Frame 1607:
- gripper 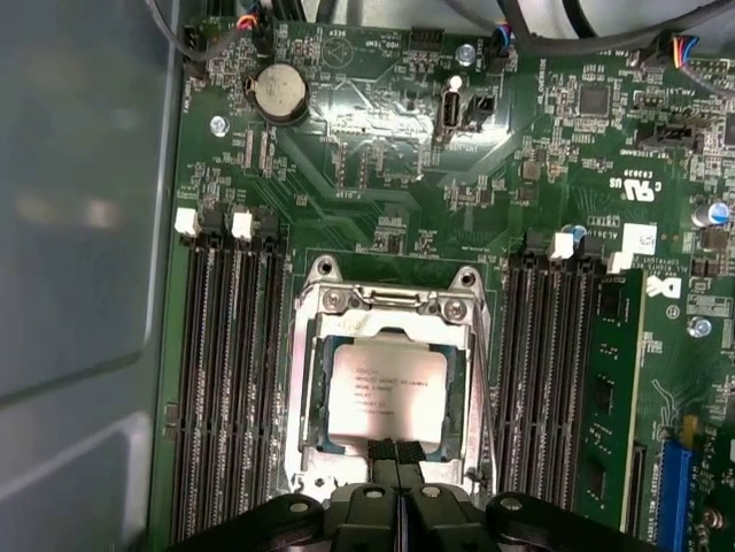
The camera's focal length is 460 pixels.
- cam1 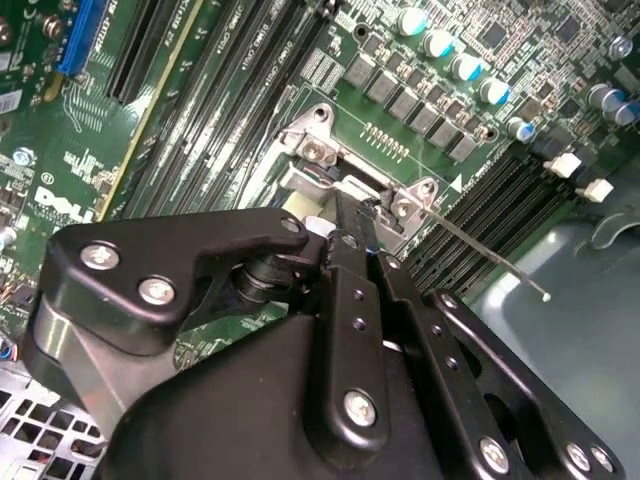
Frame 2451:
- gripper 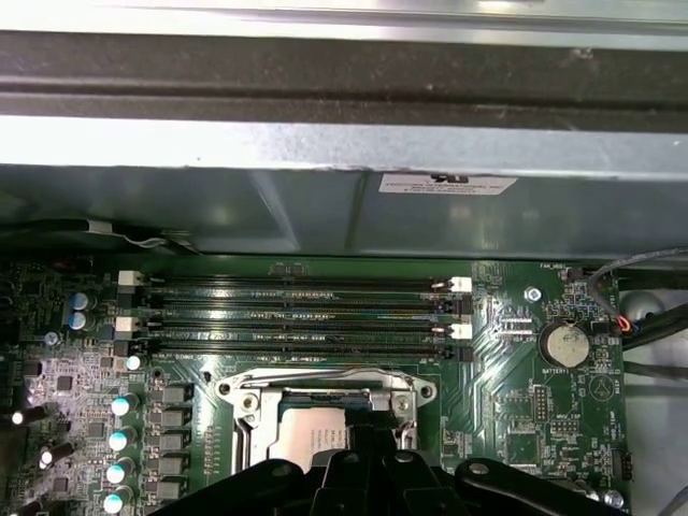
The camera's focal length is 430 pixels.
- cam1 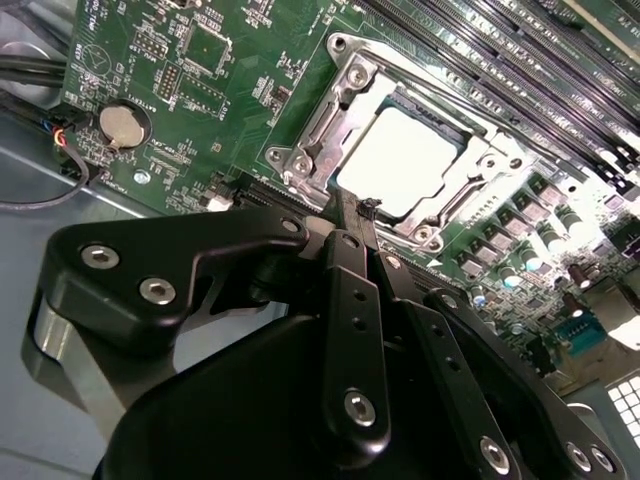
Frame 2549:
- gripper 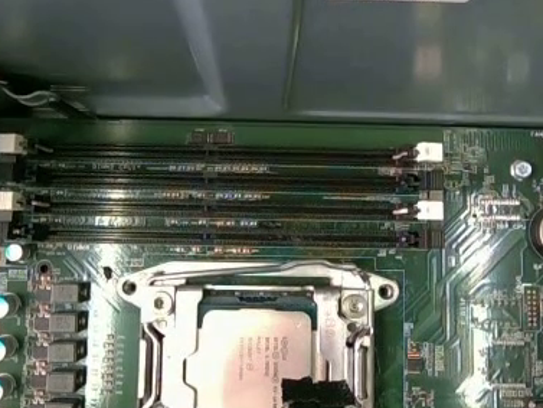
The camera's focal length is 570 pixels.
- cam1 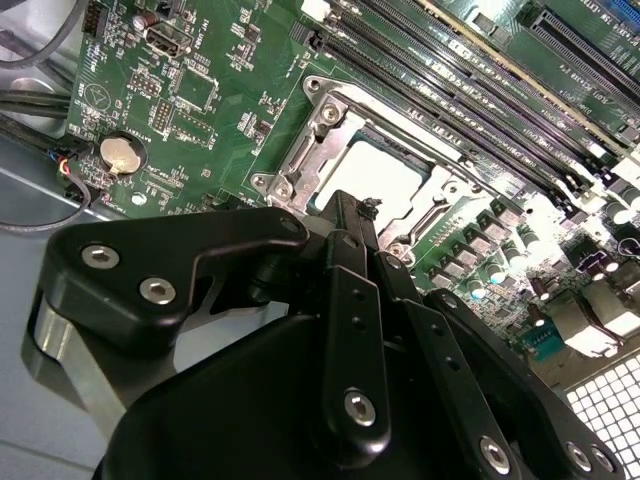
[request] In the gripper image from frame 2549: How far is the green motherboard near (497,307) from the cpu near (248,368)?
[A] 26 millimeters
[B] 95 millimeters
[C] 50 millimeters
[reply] [B]
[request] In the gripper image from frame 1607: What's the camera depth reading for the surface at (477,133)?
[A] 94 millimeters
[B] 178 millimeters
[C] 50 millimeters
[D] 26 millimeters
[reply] [B]
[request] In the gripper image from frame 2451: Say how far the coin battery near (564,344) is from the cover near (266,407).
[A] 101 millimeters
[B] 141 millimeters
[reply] [B]
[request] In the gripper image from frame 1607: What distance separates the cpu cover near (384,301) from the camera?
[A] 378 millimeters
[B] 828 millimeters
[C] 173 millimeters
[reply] [C]
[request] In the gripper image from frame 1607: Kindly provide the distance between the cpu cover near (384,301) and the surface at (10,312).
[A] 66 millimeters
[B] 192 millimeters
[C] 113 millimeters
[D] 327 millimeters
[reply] [C]
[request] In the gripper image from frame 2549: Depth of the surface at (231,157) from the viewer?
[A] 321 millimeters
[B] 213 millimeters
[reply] [B]
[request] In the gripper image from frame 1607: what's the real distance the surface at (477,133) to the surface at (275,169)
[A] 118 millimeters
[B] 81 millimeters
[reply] [B]
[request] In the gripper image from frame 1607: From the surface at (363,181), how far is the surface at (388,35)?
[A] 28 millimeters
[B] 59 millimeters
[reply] [B]
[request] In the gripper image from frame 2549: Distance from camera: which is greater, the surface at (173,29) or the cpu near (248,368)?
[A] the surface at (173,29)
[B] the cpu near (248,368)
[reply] [B]
